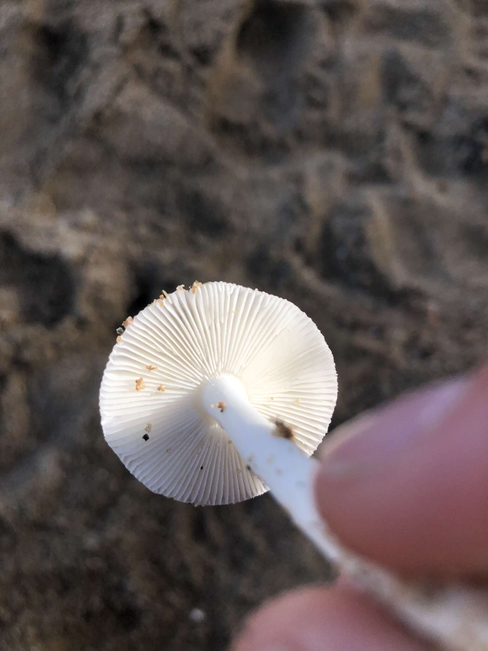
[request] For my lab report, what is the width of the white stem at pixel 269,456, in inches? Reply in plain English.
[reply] A grasp on the white stem at pixel 269,456 requires a jaw opening of about 0.2 in.
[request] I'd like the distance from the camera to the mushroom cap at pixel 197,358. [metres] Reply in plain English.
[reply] Along the camera's viewing axis, the mushroom cap at pixel 197,358 is 0.073 m out.
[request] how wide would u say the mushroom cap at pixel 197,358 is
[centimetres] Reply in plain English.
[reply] Measured across, the mushroom cap at pixel 197,358 comes to 2.8 cm.
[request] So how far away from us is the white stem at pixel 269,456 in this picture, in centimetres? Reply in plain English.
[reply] From the viewpoint of this photo, the white stem at pixel 269,456 is 6.5 cm away.
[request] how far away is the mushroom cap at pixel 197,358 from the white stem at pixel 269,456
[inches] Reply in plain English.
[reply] The actual distance between the white stem at pixel 269,456 and the mushroom cap at pixel 197,358 is close to 0.6 in.
